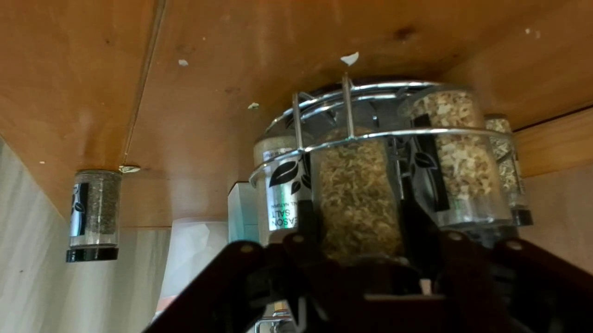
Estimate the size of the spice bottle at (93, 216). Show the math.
True span ≈ 9.0 cm
Edges: (91, 260), (96, 169)
Span in the image = √((96 - 91)² + (260 - 169)²) = 91 px
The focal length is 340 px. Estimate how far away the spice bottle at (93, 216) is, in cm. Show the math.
Distance = focal length × true span / span in the image = 340 × 9.0 / 91 = 33.6 cm
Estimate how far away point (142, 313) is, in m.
1.264
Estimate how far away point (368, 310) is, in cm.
7.7
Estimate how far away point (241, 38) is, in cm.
15.5
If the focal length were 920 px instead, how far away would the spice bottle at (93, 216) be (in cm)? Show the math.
Distance = focal length × true span / span in the image = 920 × 9.0 / 91 = 91.0 cm
